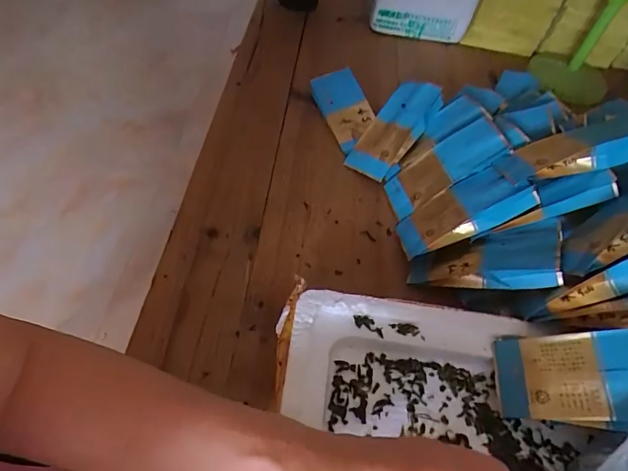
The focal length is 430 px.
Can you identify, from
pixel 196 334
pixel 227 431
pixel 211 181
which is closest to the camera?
pixel 227 431

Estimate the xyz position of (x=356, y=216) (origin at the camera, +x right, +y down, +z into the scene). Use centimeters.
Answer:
(4.5, -2.0, 46.2)

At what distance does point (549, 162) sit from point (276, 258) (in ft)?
0.851

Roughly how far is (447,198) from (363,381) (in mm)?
203

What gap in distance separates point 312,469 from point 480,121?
0.373 meters

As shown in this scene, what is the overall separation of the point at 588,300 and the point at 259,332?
264 mm

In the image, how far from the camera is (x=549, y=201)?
1.290 feet

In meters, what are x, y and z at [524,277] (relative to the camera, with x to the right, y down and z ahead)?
(0.177, 0.035, 0.364)

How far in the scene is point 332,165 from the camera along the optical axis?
0.502m

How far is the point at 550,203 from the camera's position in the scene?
0.393m

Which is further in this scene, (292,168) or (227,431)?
(292,168)

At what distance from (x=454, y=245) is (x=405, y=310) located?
0.107m

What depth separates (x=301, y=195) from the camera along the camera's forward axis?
462mm

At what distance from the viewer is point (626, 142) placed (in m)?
0.363

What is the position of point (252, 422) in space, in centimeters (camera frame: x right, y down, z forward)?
(-3.7, 11.2, 25.8)

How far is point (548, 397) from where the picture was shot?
0.302 m

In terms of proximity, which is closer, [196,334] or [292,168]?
[196,334]

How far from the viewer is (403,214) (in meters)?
0.460

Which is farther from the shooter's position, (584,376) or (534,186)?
(534,186)

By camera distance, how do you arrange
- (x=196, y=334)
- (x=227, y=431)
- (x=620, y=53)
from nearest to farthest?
(x=227, y=431) < (x=196, y=334) < (x=620, y=53)

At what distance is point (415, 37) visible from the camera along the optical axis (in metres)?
0.748

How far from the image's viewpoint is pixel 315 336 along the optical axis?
32.6 centimetres

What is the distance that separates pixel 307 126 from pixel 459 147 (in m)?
0.186
